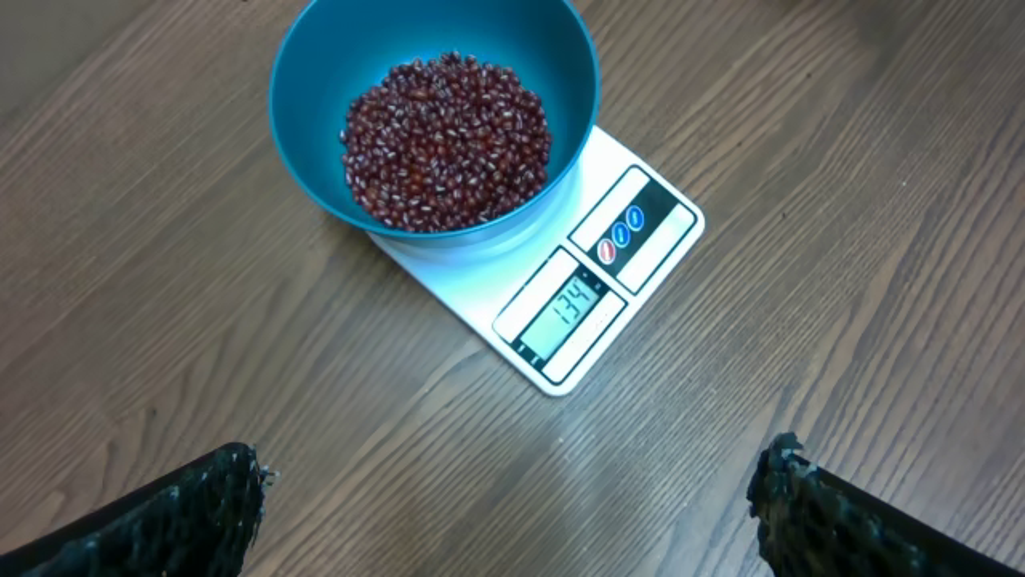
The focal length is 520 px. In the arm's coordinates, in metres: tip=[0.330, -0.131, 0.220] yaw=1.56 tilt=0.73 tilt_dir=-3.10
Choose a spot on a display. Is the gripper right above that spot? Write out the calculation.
Display: pixel (572, 302)
Going straight down, the gripper lands at: (527, 448)
Gap right in the image ≈ 0.027 m
Gap up in the image ≈ 0.085 m
Image right, in the arm's axes = (cos(yaw), sin(yaw)) = (cos(1.56), sin(1.56)) = (0.011, 1.000)
Image up, in the arm's axes = (-sin(yaw), cos(yaw)) = (-1.000, 0.011)
Move = gap right × image right + gap up × image up = 0.027 × (0.011, 1.000) + 0.085 × (-1.000, 0.011) = (-0.085, 0.028) m
Target = tip + move = (0.330, -0.131) + (-0.085, 0.028) = (0.245, -0.103) m
Distance to move = √((-0.085)² + 0.028²) = 0.089 m
Lined up (within 0.02 m)? 0.089 ≥ 0.02, so no
